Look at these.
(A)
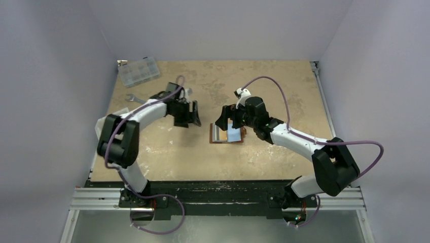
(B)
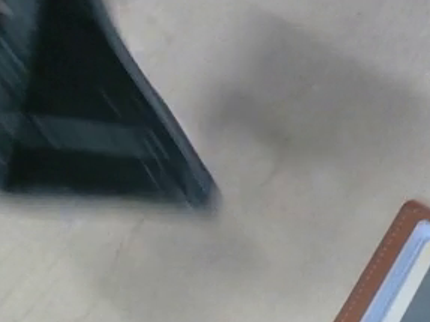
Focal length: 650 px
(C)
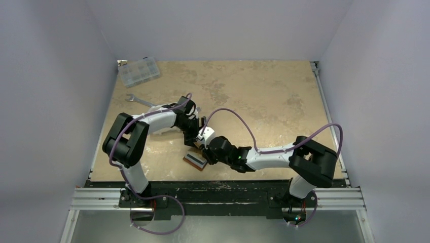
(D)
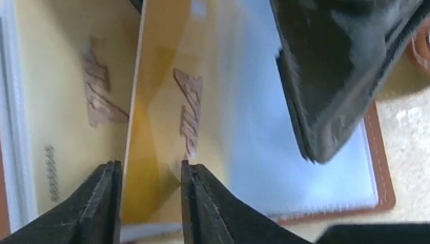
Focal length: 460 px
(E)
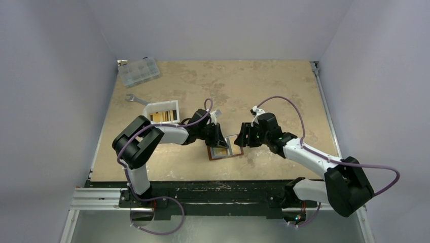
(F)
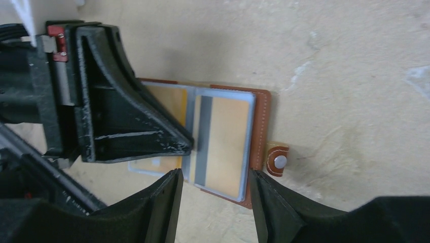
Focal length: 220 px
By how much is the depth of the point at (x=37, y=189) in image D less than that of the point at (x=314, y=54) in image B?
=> 174 mm.
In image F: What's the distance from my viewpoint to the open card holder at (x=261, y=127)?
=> About 182 mm.
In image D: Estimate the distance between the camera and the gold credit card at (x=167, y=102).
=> About 152 mm.
